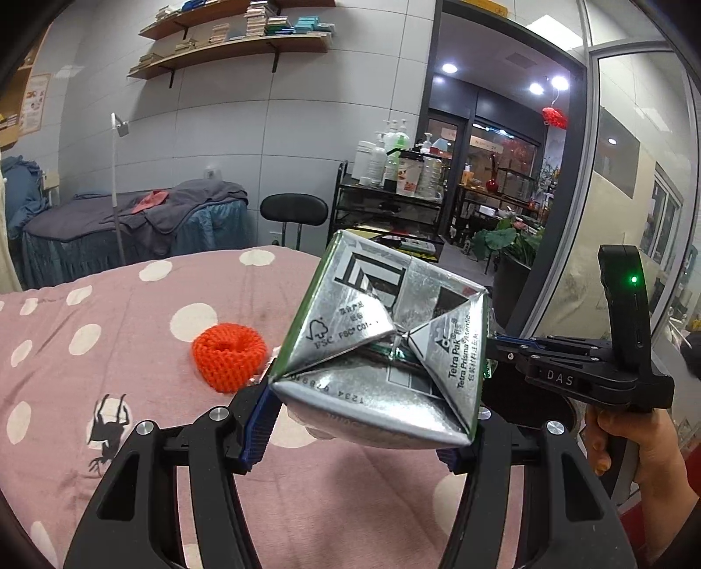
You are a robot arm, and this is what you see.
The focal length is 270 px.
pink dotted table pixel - column 132, row 315
